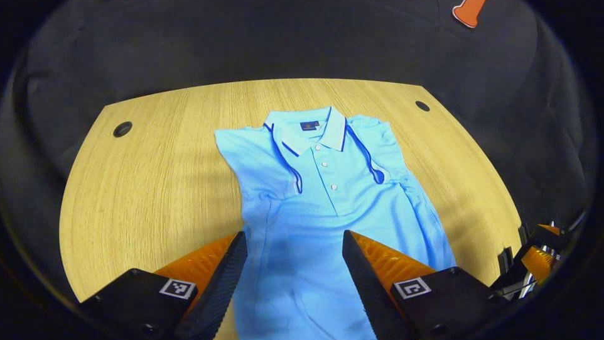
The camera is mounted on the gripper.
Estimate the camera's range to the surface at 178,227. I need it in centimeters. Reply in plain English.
In this image, the depth of the surface at 178,227 is roughly 24.7 centimeters.

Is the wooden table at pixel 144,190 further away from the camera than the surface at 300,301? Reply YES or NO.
YES

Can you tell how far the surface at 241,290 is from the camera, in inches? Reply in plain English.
In this image, the depth of the surface at 241,290 is roughly 8.3 inches.

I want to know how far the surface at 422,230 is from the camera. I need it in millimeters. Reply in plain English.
The range from the camera to the surface at 422,230 is 287 millimeters.

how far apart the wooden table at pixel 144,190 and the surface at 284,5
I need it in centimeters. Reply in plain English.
The segment joining the wooden table at pixel 144,190 and the surface at 284,5 has a length of 49.6 centimeters.

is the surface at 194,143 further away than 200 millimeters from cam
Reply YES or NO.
YES

